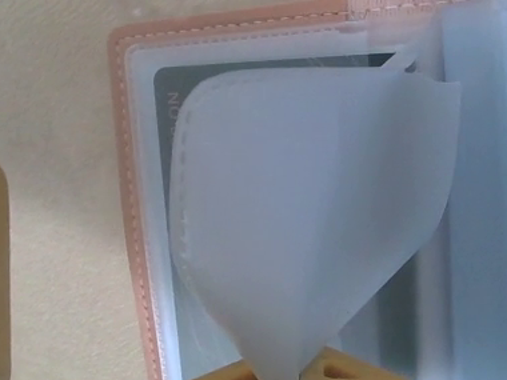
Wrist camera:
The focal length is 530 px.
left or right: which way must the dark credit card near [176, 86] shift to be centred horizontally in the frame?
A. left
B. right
B. right
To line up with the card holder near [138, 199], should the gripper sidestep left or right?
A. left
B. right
A. left
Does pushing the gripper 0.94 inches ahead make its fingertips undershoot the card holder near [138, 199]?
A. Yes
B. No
A. Yes
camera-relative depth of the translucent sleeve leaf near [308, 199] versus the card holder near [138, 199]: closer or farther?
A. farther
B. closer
B. closer
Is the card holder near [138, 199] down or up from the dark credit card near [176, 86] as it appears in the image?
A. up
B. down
B. down
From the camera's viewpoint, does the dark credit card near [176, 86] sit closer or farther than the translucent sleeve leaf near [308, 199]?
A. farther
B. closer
A. farther
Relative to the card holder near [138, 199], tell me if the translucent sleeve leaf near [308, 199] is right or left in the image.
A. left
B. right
B. right
